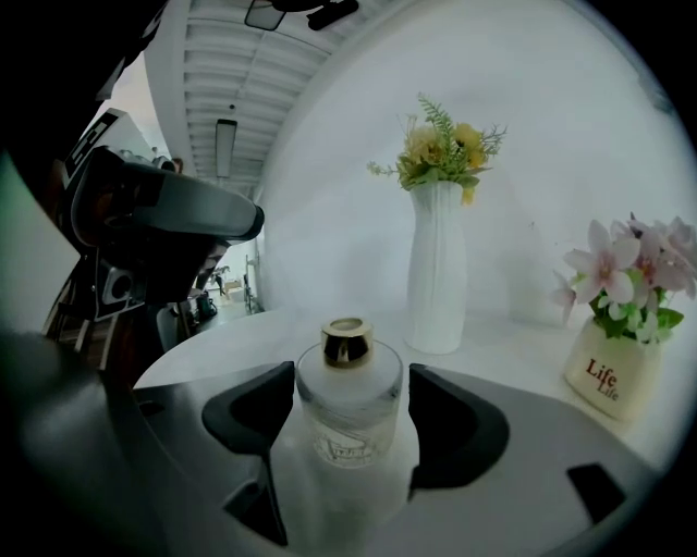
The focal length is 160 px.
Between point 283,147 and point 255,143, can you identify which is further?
point 255,143

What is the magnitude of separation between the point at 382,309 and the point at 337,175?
66.9 cm

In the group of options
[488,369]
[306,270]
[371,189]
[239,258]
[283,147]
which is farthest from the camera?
[239,258]

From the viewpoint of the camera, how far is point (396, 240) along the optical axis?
20.73 inches

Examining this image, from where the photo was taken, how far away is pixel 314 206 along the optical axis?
934mm

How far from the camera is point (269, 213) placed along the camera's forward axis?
1.824 meters

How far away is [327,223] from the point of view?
0.838 m

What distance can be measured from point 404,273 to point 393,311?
0.136 meters

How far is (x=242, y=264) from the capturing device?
3.252 meters

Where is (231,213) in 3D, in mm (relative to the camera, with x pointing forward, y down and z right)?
(83, -39, -71)

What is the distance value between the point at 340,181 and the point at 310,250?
0.459m

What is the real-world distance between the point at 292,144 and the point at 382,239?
1373 mm

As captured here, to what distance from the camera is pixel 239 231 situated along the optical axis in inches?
3.62

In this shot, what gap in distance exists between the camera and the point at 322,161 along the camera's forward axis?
0.823 metres

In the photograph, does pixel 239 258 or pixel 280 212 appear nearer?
pixel 280 212

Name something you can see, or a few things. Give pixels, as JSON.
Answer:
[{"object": "bottle", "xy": [350, 419]}]

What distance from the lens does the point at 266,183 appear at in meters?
1.963

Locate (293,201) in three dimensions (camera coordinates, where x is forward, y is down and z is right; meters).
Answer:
(1.191, -0.605, -0.442)
